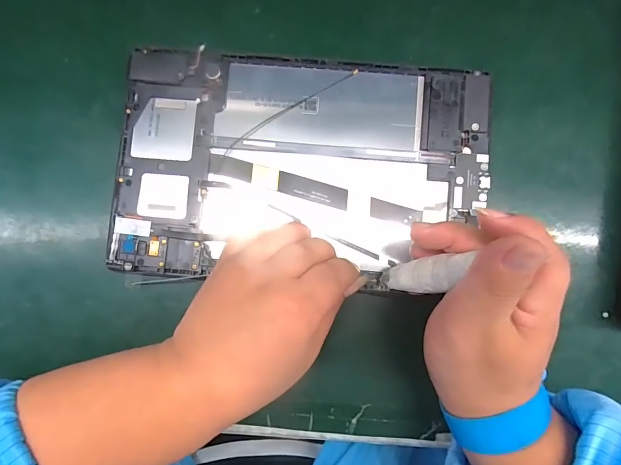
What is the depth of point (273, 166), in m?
0.23
